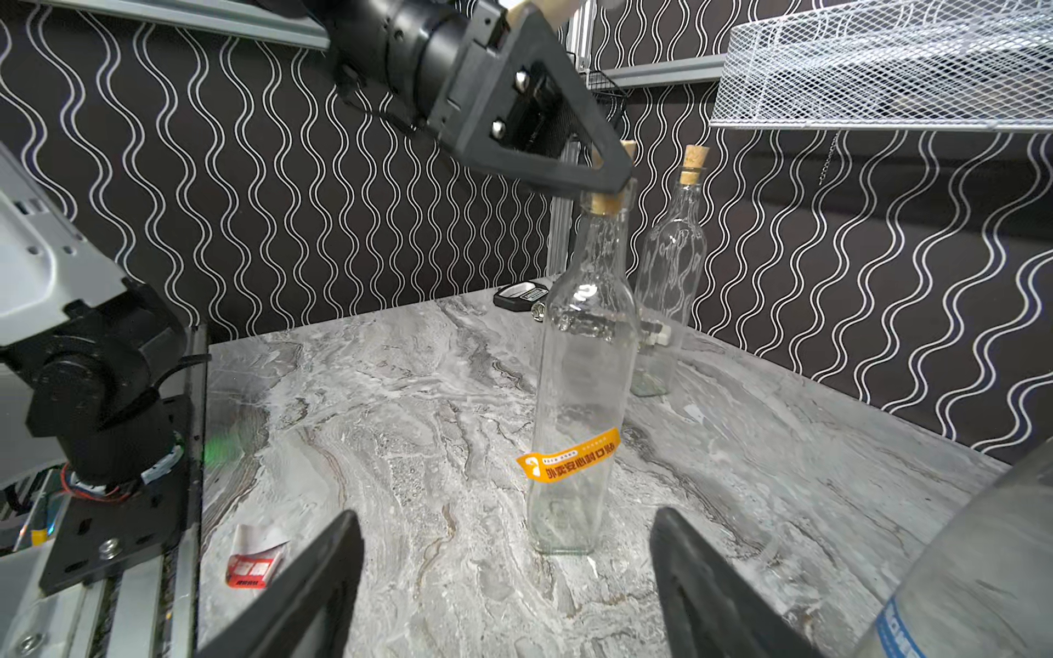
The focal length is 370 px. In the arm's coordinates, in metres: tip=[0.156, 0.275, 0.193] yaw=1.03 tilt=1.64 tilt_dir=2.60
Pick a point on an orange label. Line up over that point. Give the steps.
Orange label: pixel (569, 456)
Where the gripper would land: below the image
Error right in the image ≈ 0.038 m
Error up in the image ≈ 0.110 m
Image right, in the arm's axes = (cos(yaw), sin(yaw)) = (cos(1.03), sin(1.03)) = (0.515, 0.857)
Image up, in the arm's axes = (-sin(yaw), cos(yaw)) = (-0.857, 0.515)
Move = error right × image right + error up × image up = 0.038 × (0.515, 0.857) + 0.110 × (-0.857, 0.515) = (-0.075, 0.089) m
Target = tip + move = (0.156, 0.275) + (-0.075, 0.089) = (0.081, 0.364) m
Length of the move = √((-0.075)² + 0.089²) = 0.116 m
Lined up already (within 0.02 m)? 0.116 ≥ 0.02, so no
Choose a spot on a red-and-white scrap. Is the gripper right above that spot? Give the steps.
Red-and-white scrap: pixel (254, 561)
Where the gripper would land: below the image
Error right in the image ≈ -0.180 m
Error up in the image ≈ 0.115 m
Image right, in the arm's axes = (cos(yaw), sin(yaw)) = (cos(1.03), sin(1.03)) = (0.515, 0.857)
Image up, in the arm's axes = (-sin(yaw), cos(yaw)) = (-0.857, 0.515)
Move = error right × image right + error up × image up = -0.180 × (0.515, 0.857) + 0.115 × (-0.857, 0.515) = (-0.191, -0.095) m
Target = tip + move = (0.156, 0.275) + (-0.191, -0.095) = (-0.035, 0.180) m
Length of the move = √((-0.191)² + (-0.095)²) = 0.213 m
Lined up (within 0.02 m)? 0.213 ≥ 0.02, so no
